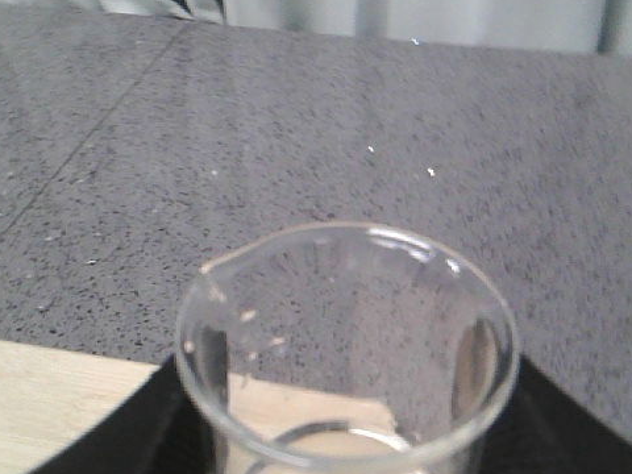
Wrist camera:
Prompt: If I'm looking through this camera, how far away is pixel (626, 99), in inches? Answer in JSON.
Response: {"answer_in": 16.6}

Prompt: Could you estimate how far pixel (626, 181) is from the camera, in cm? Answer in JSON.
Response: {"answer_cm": 35.9}

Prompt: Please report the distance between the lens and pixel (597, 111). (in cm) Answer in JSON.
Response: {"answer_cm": 41.3}

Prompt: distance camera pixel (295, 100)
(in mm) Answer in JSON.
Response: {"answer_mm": 435}

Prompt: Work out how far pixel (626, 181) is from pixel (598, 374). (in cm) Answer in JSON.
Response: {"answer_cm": 14.1}

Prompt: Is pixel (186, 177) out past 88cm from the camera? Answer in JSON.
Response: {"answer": false}

